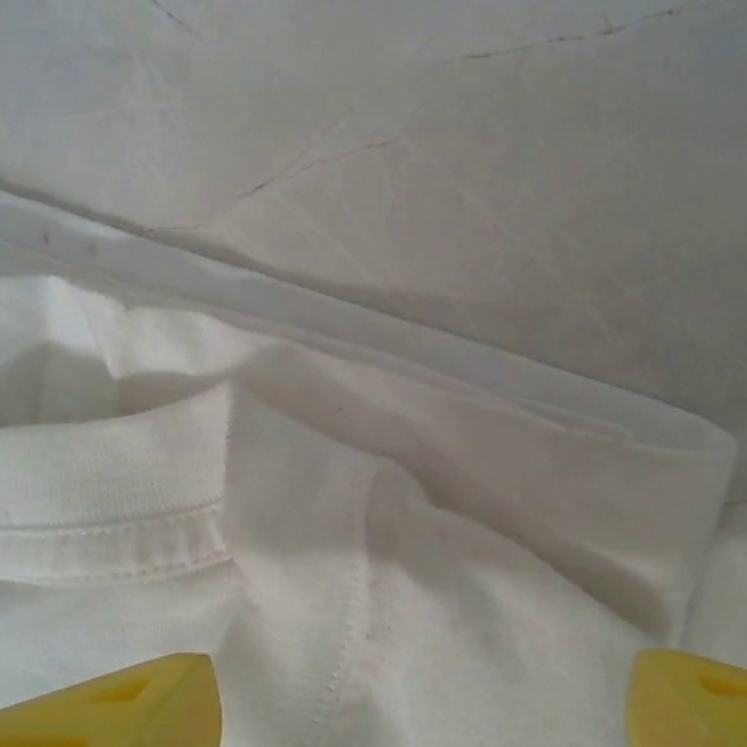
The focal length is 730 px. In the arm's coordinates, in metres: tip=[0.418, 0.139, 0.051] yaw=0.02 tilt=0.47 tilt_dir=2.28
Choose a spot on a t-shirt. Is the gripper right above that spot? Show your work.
T-shirt: pixel (381, 581)
Spot straight below the gripper: (461, 629)
Offset right in the image ≈ -0.013 m
Offset up in the image ≈ 0.006 m
Image right, in the arm's axes = (cos(yaw), sin(yaw)) = (cos(0.02), sin(0.02)) = (1.000, 0.020)
Image up, in the arm's axes = (-sin(yaw), cos(yaw)) = (-0.020, 1.000)
Move = offset right × image right + offset up × image up = -0.013 × (1.000, 0.020) + 0.006 × (-0.020, 1.000) = (-0.013, 0.006) m
Goal = tip + move = (0.418, 0.139) + (-0.013, 0.006) = (0.405, 0.145) m
Length of the move = √((-0.013)² + 0.006²) = 0.014 m
Lined up (within 0.02 m)? 0.014 < 0.02, so yes
